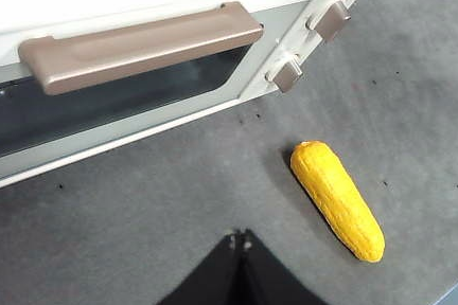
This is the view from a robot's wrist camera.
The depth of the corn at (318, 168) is 47.1cm.
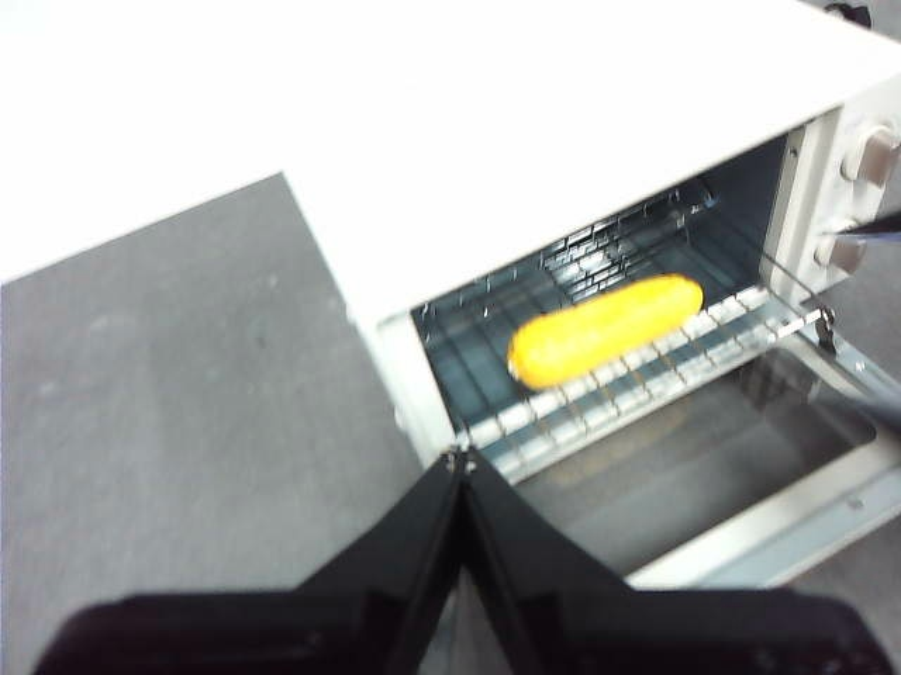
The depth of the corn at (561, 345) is 39.9cm.
